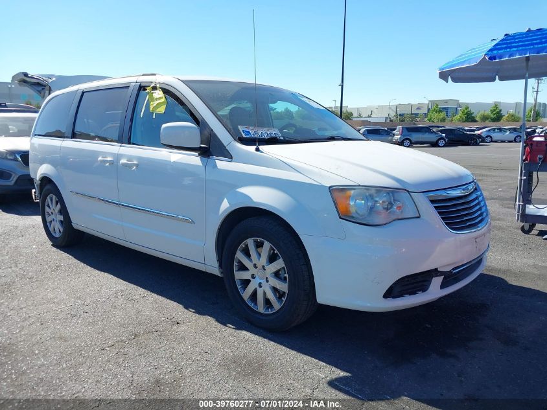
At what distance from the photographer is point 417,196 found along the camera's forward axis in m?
2.98

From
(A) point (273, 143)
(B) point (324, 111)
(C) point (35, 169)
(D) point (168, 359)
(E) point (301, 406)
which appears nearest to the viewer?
(E) point (301, 406)

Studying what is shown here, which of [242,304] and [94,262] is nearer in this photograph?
[242,304]

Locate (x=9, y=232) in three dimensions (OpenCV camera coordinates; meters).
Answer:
(-3.62, 0.38, 6.35)

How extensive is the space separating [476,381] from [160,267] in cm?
320

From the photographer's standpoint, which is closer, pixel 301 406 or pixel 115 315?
pixel 301 406

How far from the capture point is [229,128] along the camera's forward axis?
11.8 ft

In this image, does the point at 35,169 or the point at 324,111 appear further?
the point at 35,169

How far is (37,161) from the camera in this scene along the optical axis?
556 cm

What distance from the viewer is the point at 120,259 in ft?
16.8

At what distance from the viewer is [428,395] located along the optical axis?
8.52 ft

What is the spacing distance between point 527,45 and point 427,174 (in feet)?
11.8

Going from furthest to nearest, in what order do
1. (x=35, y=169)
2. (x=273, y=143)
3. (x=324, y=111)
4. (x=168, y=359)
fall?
(x=35, y=169), (x=324, y=111), (x=273, y=143), (x=168, y=359)

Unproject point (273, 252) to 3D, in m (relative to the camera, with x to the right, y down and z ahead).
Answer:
(0.00, 0.34, 3.26)

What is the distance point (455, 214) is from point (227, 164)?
5.42 ft

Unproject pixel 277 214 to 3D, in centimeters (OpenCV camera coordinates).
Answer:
(3, 7, 312)

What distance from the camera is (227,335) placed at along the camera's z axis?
331 centimetres

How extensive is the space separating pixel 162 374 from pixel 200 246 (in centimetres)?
111

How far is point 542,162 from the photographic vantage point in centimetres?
572

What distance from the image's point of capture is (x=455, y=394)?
2.61 meters

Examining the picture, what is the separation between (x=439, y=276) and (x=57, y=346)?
2624 mm

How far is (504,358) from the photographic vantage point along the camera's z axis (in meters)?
2.98

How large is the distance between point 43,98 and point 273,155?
15.5 m
